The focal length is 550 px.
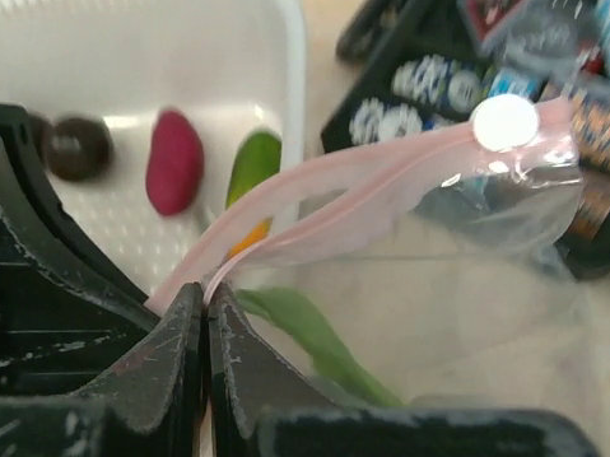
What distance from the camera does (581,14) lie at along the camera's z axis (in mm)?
410

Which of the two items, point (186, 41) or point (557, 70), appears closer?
point (557, 70)

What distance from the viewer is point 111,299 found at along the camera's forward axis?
183 millimetres

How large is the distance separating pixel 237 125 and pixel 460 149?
35.9cm

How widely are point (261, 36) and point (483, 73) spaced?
6.41 inches

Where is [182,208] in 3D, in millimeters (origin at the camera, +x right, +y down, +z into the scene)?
(-101, -17, 445)

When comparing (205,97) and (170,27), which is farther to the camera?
(205,97)

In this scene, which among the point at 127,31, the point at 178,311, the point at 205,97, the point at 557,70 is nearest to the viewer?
the point at 178,311

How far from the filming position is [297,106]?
1.077 ft

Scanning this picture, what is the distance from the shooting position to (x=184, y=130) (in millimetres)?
459

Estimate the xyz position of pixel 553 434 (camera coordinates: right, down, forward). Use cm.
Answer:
(1.5, 1.2, 3.5)

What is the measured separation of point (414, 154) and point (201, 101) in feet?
1.231

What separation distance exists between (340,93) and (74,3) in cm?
23.6

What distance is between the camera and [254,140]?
1.382 feet

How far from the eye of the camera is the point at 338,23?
52.8 cm

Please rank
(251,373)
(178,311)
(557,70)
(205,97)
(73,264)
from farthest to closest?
(205,97), (557,70), (73,264), (178,311), (251,373)

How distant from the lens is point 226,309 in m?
0.119

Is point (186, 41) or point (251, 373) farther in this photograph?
point (186, 41)

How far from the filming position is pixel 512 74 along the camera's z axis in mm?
404

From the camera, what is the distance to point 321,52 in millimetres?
518

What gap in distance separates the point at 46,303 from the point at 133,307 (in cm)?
3.0

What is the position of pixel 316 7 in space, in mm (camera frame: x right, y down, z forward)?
(10, -217, 541)

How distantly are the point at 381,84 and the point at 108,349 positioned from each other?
31.2cm
